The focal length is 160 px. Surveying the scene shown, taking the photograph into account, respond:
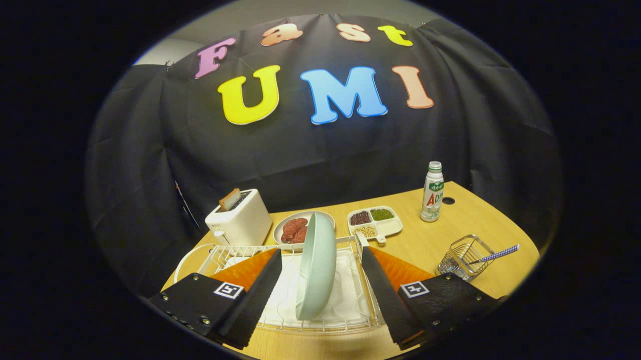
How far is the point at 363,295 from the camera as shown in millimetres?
238

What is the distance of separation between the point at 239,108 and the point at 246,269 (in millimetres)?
753

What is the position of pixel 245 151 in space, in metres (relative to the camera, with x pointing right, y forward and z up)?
(-0.350, 0.650, 0.179)

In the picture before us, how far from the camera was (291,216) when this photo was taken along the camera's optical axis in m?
0.55

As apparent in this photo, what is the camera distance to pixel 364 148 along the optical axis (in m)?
0.69

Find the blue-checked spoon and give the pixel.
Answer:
[497,254]

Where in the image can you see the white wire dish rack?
(350, 320)

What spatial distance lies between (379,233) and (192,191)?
92.4 cm

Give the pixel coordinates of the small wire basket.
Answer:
(463, 263)

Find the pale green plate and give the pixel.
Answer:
(316, 267)

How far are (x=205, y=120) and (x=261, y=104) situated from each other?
0.31 m

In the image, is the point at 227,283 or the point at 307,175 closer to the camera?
the point at 227,283

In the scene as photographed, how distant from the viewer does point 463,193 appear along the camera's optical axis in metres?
0.51

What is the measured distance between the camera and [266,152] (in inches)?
26.02

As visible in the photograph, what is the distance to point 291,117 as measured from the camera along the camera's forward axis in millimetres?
623

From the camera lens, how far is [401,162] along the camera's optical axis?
72.3cm

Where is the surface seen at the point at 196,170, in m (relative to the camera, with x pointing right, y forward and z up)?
(-0.664, 0.651, 0.094)

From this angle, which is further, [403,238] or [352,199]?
[352,199]

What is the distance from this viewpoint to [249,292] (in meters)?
0.07

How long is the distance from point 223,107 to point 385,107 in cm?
75.1

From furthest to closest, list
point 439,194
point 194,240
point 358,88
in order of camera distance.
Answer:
1. point 194,240
2. point 358,88
3. point 439,194
